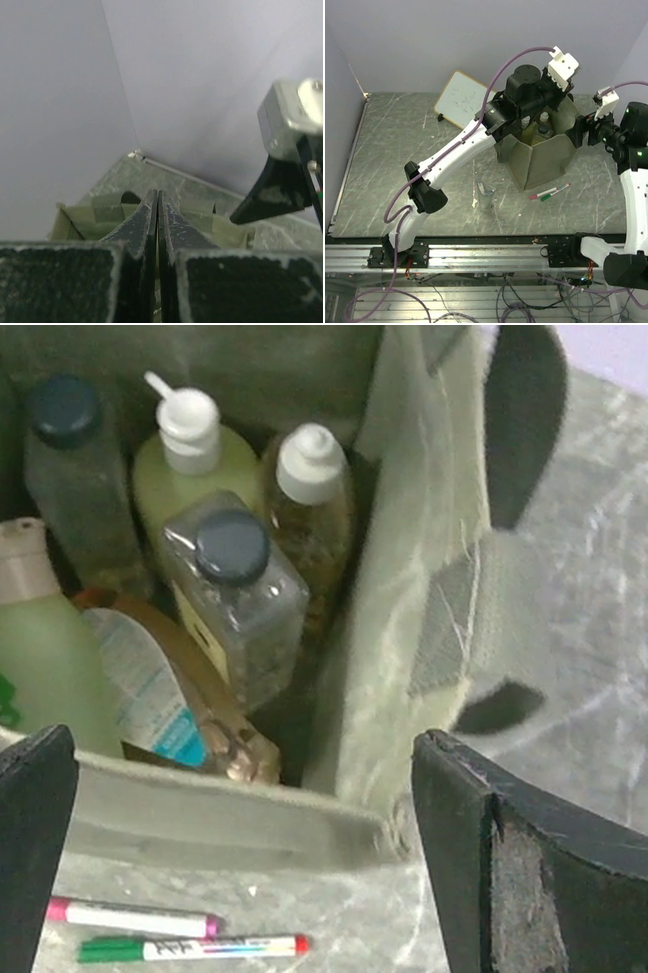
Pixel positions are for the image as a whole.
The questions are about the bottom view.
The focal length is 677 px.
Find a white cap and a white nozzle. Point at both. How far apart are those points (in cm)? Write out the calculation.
White cap: at (309, 492), depth ~ 32.5 cm
White nozzle: at (185, 457), depth ~ 35.3 cm
Difference across the image ~ 6.8 cm
Depth difference = 35.3 - 32.5 = 2.8 cm
Straight-line distance = sqrt(difference across the image**2 + depth difference**2) = sqrt(6.8**2 + 2.8**2) = 7.4 cm
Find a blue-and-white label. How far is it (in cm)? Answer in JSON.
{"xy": [158, 701], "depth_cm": 41.1}
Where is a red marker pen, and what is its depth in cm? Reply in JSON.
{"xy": [129, 917], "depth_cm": 41.8}
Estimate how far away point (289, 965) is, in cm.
41.9
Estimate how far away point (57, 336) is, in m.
0.324
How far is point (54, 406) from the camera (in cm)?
32.6
